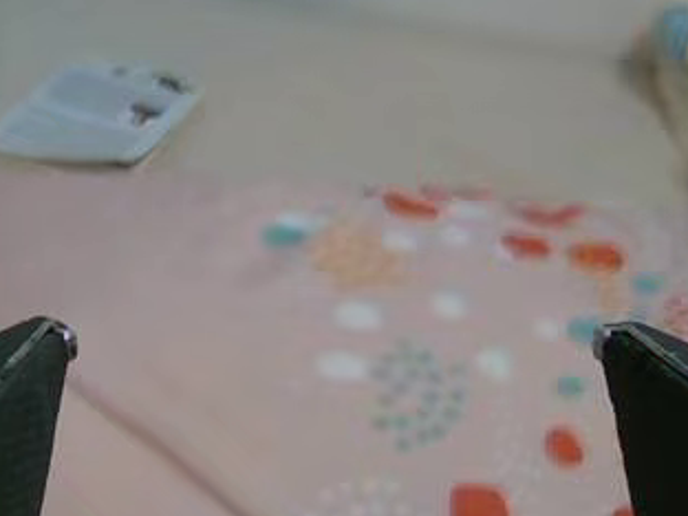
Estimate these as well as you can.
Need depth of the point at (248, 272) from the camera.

The depth is 510 millimeters.

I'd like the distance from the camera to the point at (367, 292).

Its depth is about 514 millimeters.

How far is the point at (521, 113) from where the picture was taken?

It's about 961 millimeters away.

